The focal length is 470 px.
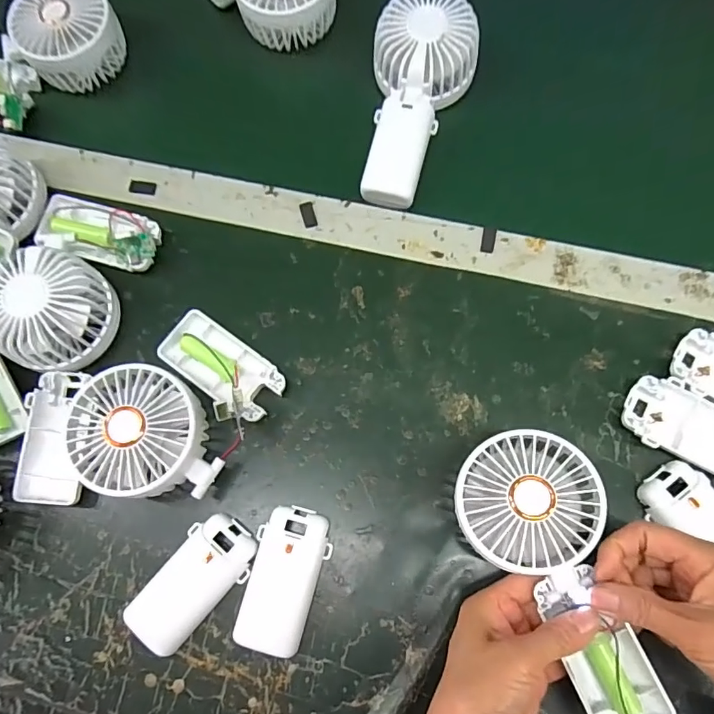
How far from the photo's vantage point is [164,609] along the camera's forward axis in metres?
0.287

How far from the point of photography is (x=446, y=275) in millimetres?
377

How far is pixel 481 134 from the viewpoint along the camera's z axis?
1.822 ft

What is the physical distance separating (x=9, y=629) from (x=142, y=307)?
249 millimetres

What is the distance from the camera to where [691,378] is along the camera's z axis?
1.075ft

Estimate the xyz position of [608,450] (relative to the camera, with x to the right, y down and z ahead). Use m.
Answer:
(0.179, 0.068, 0.322)

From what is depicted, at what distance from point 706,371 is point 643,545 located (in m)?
0.157

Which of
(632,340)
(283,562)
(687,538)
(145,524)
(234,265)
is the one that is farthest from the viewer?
(234,265)

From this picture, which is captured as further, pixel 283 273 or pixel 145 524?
pixel 283 273

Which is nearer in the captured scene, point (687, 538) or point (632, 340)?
point (687, 538)

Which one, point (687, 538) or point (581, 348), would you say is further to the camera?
point (581, 348)

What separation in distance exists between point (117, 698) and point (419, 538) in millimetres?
226

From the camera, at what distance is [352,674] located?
277 millimetres

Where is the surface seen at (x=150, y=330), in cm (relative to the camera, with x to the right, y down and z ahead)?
(-16.1, -1.7, 37.6)

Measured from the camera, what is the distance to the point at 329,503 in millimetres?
318

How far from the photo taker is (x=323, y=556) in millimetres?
302

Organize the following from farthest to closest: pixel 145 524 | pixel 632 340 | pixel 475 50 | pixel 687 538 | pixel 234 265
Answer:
pixel 475 50
pixel 234 265
pixel 632 340
pixel 145 524
pixel 687 538

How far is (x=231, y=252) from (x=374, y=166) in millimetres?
137

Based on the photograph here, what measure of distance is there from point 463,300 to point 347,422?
0.427ft

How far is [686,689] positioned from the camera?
26.4 cm

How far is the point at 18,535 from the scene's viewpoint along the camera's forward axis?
0.322m

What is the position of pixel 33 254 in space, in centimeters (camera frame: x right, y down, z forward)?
(-23.0, -6.9, 35.4)

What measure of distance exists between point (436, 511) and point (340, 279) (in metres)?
0.193
